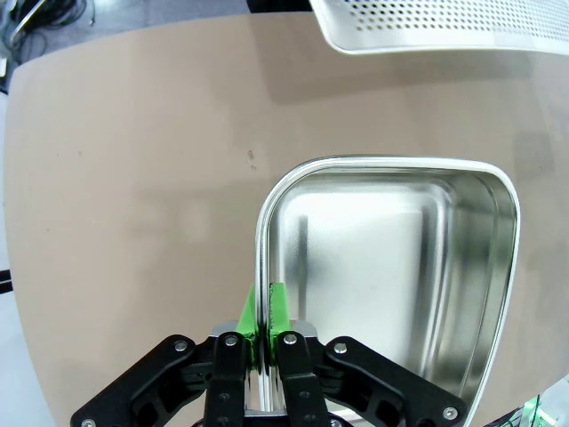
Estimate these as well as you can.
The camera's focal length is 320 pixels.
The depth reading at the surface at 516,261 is 35 centimeters.
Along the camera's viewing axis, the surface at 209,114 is 32 centimeters out.
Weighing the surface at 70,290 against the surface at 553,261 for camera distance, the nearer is the surface at 70,290.
